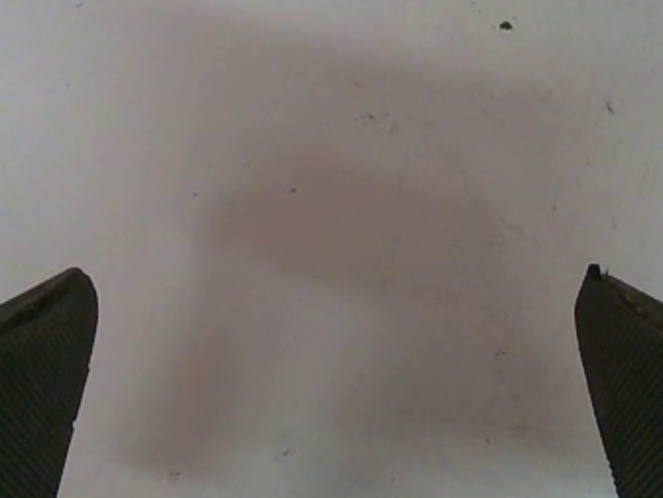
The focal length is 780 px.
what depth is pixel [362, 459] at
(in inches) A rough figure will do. 7
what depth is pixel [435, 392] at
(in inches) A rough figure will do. 7
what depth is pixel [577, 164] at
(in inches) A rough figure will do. 8
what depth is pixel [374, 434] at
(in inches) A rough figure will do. 7
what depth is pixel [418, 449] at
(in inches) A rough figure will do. 7
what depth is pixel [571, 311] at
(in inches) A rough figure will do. 7
